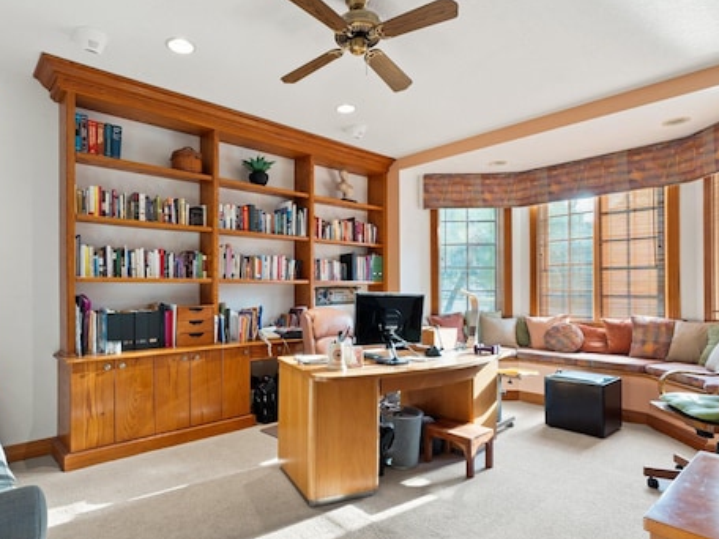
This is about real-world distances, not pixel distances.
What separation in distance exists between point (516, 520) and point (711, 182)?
3.87 m

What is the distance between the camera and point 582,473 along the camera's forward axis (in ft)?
10.3

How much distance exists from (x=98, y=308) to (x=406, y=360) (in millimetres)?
2354

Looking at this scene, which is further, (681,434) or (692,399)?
(681,434)

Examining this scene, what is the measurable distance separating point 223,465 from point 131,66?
9.12 feet

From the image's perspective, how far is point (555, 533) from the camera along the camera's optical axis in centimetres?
237

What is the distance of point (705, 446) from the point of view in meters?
3.59

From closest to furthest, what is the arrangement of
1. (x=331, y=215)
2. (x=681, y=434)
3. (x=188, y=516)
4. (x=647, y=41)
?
(x=188, y=516) < (x=647, y=41) < (x=681, y=434) < (x=331, y=215)

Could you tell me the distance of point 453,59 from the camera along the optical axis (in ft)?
9.84

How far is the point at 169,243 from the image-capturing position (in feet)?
12.3

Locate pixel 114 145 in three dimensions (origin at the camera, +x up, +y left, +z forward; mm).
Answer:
(938, 1863, 3266)

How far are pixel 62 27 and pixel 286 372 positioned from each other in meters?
2.41

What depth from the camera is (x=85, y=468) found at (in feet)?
9.41

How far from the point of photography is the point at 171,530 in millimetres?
2206

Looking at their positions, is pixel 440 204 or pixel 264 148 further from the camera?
pixel 440 204

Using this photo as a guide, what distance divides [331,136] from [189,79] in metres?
1.65

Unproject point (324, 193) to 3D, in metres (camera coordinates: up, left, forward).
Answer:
(0.85, 0.41, 5.02)

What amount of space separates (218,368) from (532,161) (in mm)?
3957

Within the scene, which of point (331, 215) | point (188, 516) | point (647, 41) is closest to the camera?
point (188, 516)

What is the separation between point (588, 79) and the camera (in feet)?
11.2

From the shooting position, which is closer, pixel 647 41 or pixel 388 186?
pixel 647 41

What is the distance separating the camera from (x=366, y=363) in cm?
291

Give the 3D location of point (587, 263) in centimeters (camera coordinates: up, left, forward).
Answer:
(6, -255, 543)
